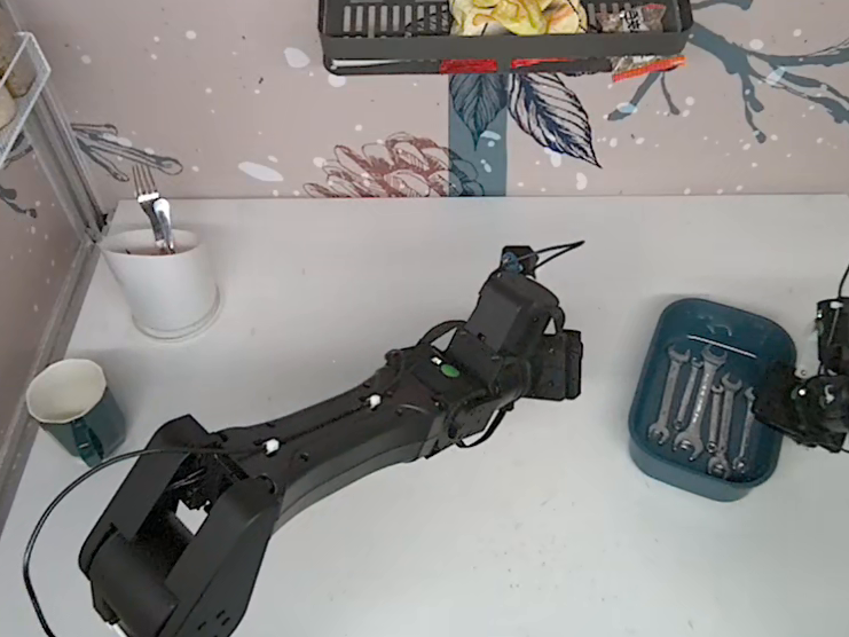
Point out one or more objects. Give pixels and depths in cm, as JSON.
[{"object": "green ceramic mug", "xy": [70, 395], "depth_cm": 93.5}, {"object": "white utensil holder", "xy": [171, 289], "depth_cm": 102.4}, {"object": "metal fork", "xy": [143, 187], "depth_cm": 108.3}]
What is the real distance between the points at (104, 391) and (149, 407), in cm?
12.4
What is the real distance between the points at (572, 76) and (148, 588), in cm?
86.7
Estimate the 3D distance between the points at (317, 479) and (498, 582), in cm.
42.1
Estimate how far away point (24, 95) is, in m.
0.915
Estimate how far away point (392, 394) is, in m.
0.620
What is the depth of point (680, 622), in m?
0.858
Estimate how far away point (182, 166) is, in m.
1.231
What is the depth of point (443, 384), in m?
0.654
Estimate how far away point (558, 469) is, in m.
0.964
